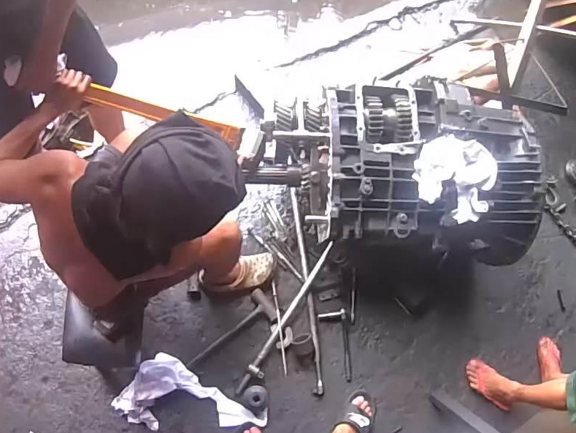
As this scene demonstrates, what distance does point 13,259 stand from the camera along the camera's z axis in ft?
4.82

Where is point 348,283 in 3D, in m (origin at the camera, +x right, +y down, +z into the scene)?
(0.211, 0.228, 1.540)

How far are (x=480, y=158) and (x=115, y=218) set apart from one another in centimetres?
102.2

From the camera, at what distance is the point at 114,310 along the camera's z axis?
115.2 centimetres

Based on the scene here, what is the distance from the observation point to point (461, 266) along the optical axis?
5.277ft

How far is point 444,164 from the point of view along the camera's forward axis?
1232mm

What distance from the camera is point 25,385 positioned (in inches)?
51.27

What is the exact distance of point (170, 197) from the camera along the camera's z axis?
659mm

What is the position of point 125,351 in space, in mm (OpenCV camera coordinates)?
(-478, 397, 1225)

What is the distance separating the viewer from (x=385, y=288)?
4.993 ft

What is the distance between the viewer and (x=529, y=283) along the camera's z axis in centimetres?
165.9

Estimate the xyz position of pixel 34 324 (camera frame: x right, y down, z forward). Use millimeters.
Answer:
(-912, 380, 1396)

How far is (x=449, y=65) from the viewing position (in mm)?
1923
